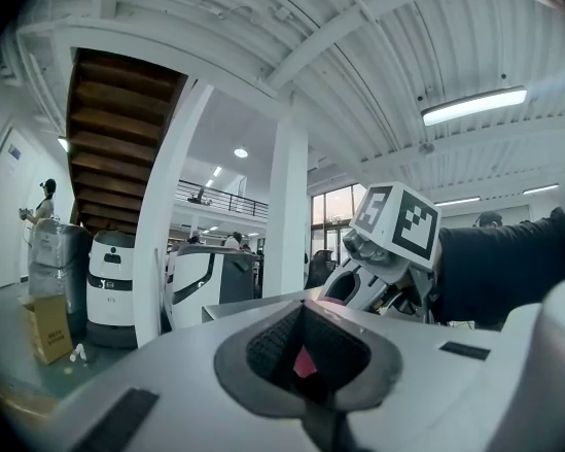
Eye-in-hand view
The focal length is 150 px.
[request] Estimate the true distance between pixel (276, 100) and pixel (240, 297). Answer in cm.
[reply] Looks like 184.1 cm.
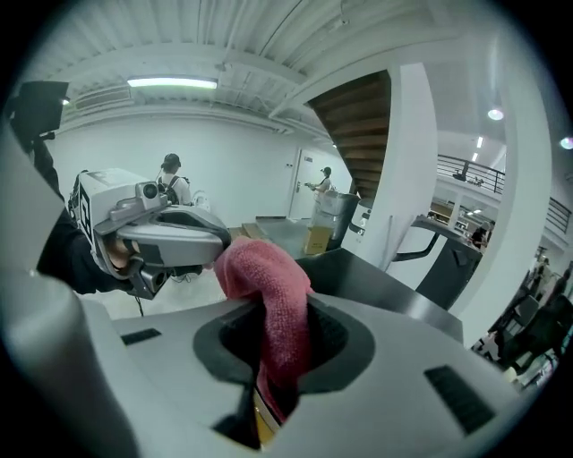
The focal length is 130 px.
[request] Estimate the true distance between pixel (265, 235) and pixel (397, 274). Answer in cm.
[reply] Looks like 235.2 cm.
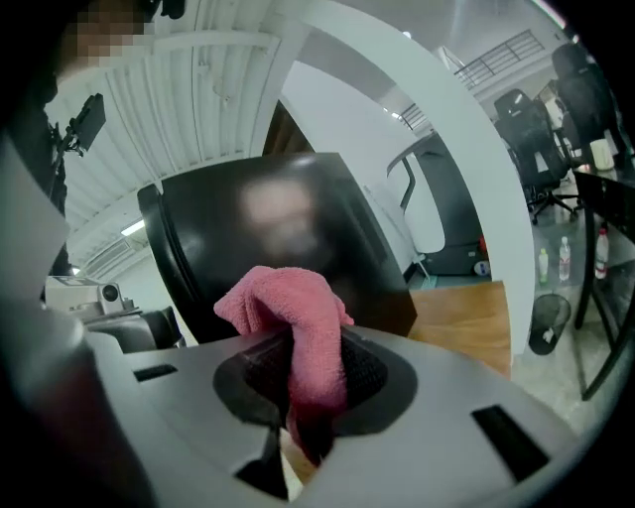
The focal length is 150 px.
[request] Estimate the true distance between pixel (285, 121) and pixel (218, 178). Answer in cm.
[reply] Looks like 225.3 cm.
